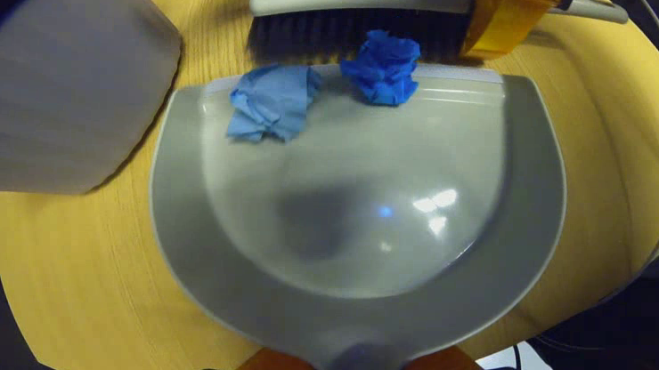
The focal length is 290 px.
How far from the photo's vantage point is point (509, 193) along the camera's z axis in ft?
0.412

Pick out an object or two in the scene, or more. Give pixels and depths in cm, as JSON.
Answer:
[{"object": "dustpan", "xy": [356, 245], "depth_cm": 13.3}]

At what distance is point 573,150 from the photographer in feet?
0.484

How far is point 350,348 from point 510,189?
117 millimetres

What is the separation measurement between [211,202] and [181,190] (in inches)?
0.72

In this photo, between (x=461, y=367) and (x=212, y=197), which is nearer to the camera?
(x=461, y=367)

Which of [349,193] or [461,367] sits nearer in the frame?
[461,367]

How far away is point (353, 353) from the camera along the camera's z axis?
0.301 feet

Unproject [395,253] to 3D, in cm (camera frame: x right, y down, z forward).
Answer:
(3.2, 3.8, 13.1)

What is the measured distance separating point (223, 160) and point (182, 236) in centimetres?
5.0

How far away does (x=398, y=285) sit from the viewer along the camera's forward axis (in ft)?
0.413

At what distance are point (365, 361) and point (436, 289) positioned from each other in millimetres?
52

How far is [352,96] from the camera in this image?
140 millimetres

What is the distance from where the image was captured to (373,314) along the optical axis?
4.44 inches

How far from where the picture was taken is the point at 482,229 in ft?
0.418

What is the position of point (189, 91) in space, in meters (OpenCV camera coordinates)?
(-0.078, -0.060, 0.137)

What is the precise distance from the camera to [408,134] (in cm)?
13.8
